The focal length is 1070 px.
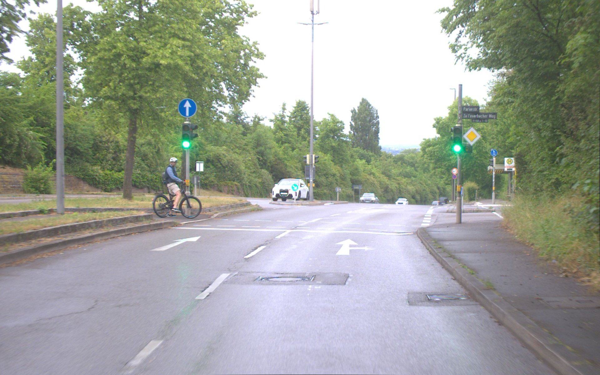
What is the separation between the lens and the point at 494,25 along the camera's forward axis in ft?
75.0

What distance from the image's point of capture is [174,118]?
42.0m

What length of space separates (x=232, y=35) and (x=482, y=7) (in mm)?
17206

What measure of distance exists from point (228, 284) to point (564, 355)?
6790mm

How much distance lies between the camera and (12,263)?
1579 cm

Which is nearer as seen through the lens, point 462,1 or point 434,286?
point 434,286

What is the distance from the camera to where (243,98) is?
42336 millimetres

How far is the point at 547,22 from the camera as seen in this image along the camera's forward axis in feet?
81.2

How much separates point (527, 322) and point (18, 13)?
9.34m

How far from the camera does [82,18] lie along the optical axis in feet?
117

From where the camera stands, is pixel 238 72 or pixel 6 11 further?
pixel 238 72

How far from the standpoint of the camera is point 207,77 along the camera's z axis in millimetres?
35670

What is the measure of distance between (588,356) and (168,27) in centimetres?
2966

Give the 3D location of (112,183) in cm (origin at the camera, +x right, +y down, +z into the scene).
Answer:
(-1307, 2, 7558)

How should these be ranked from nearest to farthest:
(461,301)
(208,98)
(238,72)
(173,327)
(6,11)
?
(173,327), (461,301), (6,11), (208,98), (238,72)

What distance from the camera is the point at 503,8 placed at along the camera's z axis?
23.9 meters

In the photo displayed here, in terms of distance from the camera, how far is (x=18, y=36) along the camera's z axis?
49.8 feet

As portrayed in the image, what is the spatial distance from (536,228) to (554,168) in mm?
4110

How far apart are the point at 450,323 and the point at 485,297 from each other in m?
2.05

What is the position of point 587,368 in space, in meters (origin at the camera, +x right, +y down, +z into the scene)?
(1.99, 1.26, 7.34)

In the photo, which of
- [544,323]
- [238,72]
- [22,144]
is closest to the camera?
[544,323]

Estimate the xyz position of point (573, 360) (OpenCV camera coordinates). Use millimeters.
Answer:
(1999, 1269, 7753)
